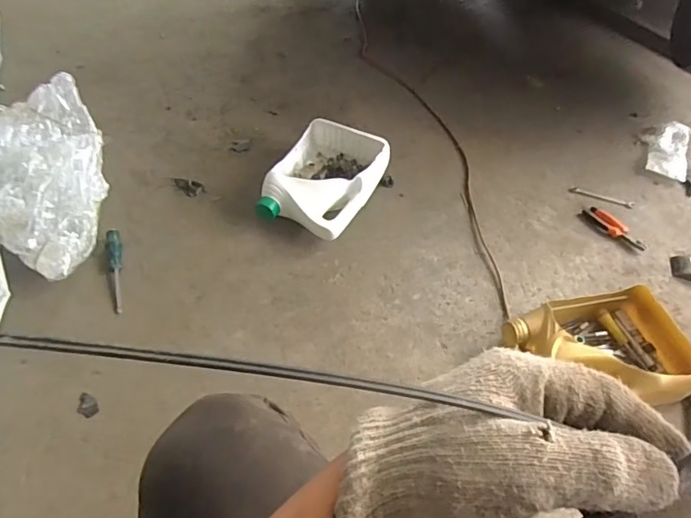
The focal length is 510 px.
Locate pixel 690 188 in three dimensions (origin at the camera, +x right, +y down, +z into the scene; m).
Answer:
(0.892, -0.181, 1.282)

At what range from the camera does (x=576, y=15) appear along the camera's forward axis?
6.055 feet

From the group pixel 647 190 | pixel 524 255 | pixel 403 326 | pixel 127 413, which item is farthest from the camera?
pixel 647 190

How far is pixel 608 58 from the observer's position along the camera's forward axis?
1.727 metres

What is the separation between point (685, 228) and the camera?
118.5cm

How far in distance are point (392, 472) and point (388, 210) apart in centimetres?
98.7

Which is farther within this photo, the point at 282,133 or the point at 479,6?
the point at 479,6

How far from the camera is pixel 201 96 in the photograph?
55.64 inches

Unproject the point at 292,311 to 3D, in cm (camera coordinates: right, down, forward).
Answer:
(-10.1, 10.1, 97.0)

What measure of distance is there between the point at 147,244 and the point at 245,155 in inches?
13.91

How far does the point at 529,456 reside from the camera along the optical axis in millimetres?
185

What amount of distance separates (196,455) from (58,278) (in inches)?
29.42

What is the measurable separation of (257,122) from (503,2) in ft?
4.322

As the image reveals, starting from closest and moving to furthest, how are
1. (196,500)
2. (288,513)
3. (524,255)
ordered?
(288,513), (196,500), (524,255)

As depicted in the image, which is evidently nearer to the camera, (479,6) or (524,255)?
(524,255)

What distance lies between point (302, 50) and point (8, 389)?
127.6 cm

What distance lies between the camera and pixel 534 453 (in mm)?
185

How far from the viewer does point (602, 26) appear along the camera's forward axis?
183.8 centimetres

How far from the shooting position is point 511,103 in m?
1.558

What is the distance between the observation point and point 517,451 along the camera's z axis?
18.6 centimetres

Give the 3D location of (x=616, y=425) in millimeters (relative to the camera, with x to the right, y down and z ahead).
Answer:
(114, 70, 210)

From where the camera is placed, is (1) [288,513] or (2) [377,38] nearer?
(1) [288,513]

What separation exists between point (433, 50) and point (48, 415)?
1534 mm
